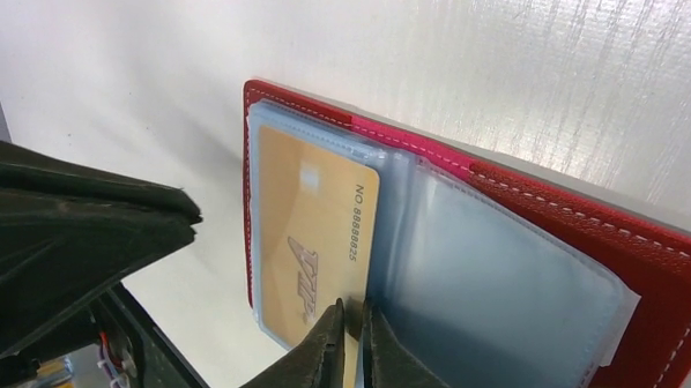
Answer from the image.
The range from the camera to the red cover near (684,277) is 3.4 in.
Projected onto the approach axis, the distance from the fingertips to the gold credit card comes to 1.0 in.
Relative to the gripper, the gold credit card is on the left.
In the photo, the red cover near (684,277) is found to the right of the gripper.
